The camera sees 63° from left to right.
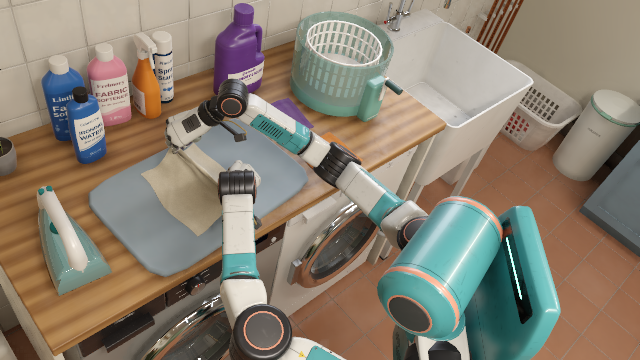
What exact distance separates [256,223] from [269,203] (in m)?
0.28

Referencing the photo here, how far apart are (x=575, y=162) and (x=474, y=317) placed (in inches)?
95.08

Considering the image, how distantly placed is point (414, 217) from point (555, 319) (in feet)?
1.41

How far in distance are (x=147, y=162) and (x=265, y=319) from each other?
0.71 m

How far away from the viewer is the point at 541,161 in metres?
3.15

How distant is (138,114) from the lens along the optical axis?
1535mm

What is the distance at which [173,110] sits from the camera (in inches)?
61.93

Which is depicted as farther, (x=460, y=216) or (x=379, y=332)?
(x=379, y=332)

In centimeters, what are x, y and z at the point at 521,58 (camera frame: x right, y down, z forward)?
(129.6, -78.1, 338.9)

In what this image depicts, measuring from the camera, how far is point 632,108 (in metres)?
2.82

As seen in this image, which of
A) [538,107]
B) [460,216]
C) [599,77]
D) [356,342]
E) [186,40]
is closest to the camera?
[460,216]

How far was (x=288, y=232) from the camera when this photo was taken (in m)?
1.59

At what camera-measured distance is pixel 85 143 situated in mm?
1323

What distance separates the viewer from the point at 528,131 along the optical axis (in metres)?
3.09

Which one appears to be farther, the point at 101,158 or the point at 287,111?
the point at 287,111

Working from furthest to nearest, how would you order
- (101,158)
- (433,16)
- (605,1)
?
1. (605,1)
2. (433,16)
3. (101,158)

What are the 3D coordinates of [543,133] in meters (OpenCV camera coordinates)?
(1.291, -0.269, 3.044)

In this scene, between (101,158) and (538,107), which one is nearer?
(101,158)

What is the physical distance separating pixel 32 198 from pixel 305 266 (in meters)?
0.85

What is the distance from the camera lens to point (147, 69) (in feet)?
4.69

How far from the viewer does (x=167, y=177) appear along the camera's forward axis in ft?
4.50

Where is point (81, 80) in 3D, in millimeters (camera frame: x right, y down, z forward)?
(-598, -250, 1322)

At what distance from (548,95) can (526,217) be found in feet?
8.88
